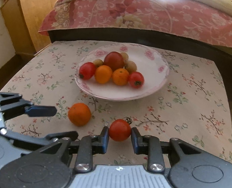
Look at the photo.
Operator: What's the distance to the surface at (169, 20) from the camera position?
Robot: I'd say 25.6 centimetres.
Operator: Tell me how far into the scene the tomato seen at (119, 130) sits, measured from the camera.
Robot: Around 13.2 centimetres.
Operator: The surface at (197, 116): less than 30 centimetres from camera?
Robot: Yes.
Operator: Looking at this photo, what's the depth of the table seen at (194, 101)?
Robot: It's 19.7 centimetres away.
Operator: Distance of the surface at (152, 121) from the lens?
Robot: Roughly 18.5 centimetres from the viewpoint.
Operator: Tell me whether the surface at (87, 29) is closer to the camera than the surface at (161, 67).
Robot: No.
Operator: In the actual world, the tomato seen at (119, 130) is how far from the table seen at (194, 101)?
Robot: Best guess: 15.5 centimetres.
